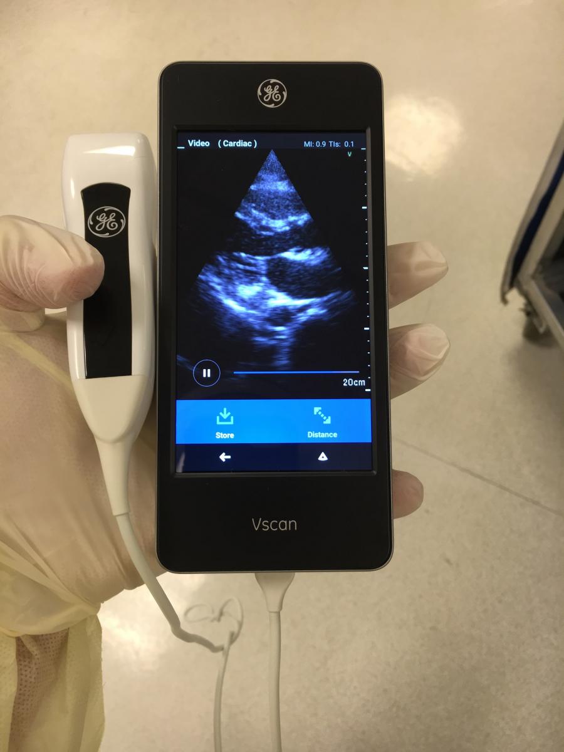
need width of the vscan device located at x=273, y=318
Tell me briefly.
The vscan device located at x=273, y=318 measures 7.4 centimetres across.

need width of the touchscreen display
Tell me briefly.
The touchscreen display measures 6.3 centimetres across.

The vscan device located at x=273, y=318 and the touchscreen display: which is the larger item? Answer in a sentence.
For the vscan device located at x=273, y=318 versus the touchscreen display, the larger object is the vscan device.

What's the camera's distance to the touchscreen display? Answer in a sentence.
The distance from the camera to the touchscreen display is 25.5 centimetres.

